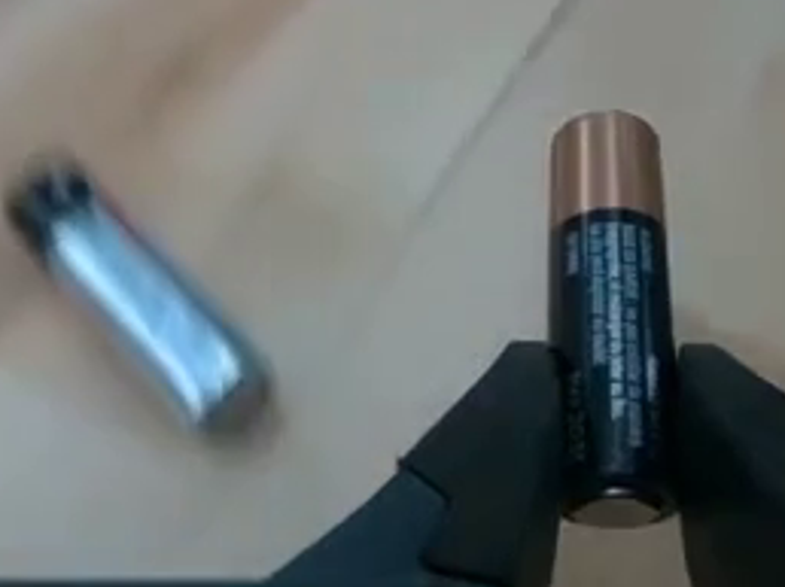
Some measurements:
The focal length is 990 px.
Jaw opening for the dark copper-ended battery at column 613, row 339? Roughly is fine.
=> Something like 13 mm.
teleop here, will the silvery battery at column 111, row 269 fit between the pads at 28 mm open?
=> Yes
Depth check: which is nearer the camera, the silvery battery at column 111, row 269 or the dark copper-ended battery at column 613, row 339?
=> The nearer one is the dark copper-ended battery.
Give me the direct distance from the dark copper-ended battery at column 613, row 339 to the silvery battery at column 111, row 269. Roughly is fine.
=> The distance is about 82 mm.
